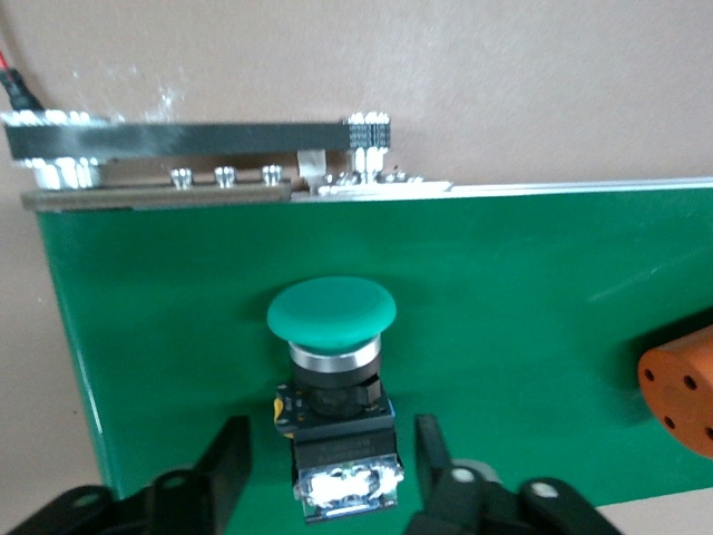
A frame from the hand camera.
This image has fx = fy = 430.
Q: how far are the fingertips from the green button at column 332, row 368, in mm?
41
